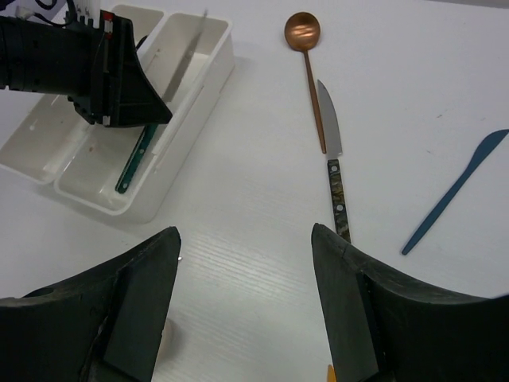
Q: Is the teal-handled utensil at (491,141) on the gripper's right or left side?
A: Right.
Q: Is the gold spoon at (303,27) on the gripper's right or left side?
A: Right.
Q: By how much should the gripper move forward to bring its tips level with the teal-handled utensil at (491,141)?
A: 17.5 cm.
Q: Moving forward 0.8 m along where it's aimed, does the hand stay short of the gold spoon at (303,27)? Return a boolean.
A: False
